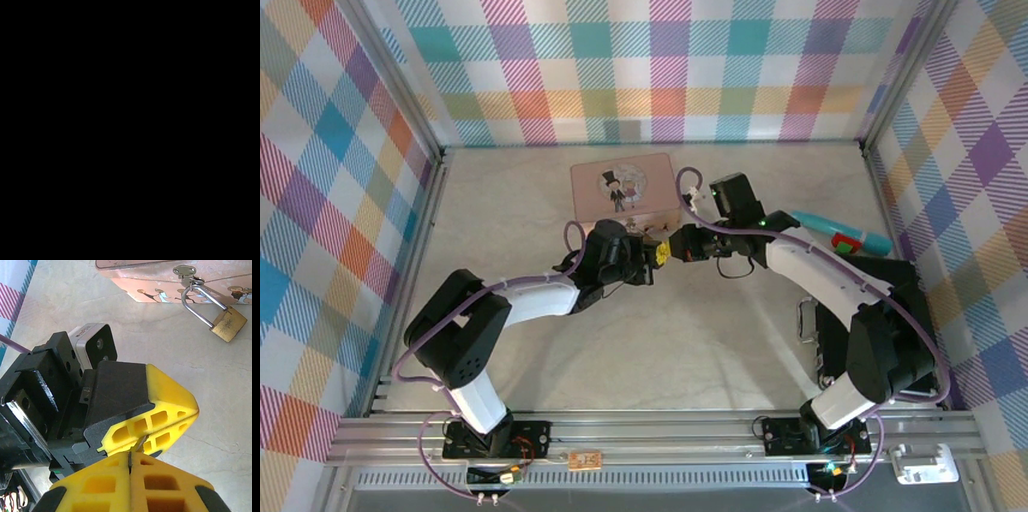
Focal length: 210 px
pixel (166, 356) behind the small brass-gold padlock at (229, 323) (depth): 6.1cm
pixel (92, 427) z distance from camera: 10.1cm
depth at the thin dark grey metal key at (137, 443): 11.8cm
